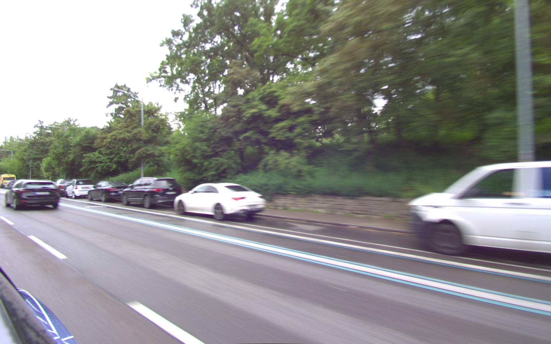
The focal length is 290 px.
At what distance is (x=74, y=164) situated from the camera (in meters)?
37.8

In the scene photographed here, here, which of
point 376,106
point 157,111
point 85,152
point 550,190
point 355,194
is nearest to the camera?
point 550,190

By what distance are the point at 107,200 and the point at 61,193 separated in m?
6.34

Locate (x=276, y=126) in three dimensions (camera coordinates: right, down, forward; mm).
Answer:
(318, -2472, 16371)

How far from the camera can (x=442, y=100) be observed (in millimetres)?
14555

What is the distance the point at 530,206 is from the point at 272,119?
13830 mm

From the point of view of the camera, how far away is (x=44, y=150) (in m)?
49.2

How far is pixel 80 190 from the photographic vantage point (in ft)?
76.1

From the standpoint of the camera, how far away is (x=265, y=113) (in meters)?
17.1

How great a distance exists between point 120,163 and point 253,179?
20284 millimetres

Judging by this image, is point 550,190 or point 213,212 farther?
point 213,212

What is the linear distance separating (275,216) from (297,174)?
344 centimetres

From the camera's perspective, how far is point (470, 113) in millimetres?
11619

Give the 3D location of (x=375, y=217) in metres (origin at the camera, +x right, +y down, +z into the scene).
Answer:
(4.07, 1.77, 11.13)

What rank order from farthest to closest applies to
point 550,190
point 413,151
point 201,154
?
point 201,154
point 413,151
point 550,190

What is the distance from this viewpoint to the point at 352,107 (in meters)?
11.1

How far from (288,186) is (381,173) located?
14.3 ft

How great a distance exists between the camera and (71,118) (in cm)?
5591

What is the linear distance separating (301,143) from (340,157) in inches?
189

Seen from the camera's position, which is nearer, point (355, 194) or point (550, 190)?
point (550, 190)

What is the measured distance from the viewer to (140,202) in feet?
51.3

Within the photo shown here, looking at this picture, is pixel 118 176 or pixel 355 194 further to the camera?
pixel 118 176

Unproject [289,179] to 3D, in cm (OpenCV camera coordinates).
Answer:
(96, 43, 1482)
